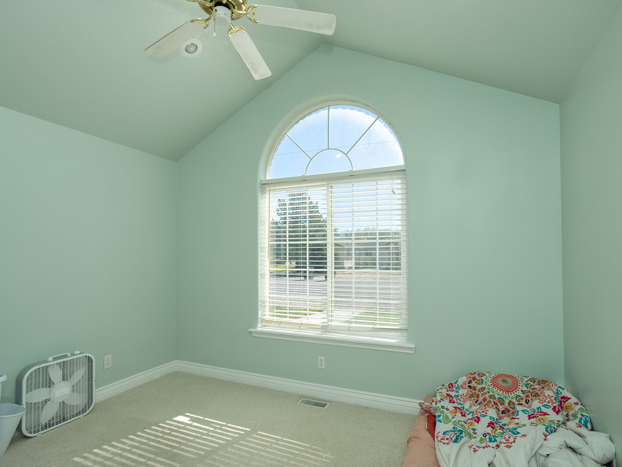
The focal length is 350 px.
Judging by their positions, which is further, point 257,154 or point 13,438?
point 257,154

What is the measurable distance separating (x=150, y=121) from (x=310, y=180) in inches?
57.4

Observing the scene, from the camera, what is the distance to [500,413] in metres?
2.21

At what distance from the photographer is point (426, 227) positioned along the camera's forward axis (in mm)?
2667

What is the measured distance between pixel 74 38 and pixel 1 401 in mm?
2349

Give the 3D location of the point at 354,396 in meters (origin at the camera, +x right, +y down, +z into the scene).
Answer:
(0.35, 1.33, 2.84)

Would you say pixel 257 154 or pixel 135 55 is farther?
pixel 257 154

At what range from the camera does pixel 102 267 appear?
9.81 feet

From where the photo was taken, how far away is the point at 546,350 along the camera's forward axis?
7.72 feet

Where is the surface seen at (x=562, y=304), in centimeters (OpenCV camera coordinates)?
(169, 48, 233)

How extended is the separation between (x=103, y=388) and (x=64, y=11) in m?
2.74

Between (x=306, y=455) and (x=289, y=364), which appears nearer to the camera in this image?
(x=306, y=455)

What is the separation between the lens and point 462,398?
233cm

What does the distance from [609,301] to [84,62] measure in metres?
3.28

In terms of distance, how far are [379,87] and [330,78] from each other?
0.47 meters

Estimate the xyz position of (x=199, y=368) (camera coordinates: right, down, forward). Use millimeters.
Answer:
(-1119, 1353, 3526)

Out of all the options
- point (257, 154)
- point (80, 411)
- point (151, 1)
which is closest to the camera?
point (151, 1)

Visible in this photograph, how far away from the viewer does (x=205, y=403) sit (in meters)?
2.86

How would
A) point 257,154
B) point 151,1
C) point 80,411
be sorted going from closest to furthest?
1. point 151,1
2. point 80,411
3. point 257,154

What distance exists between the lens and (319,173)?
10.4 ft

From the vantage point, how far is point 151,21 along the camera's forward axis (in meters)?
2.21

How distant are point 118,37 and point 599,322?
320 cm

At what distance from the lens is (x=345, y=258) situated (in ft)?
9.93
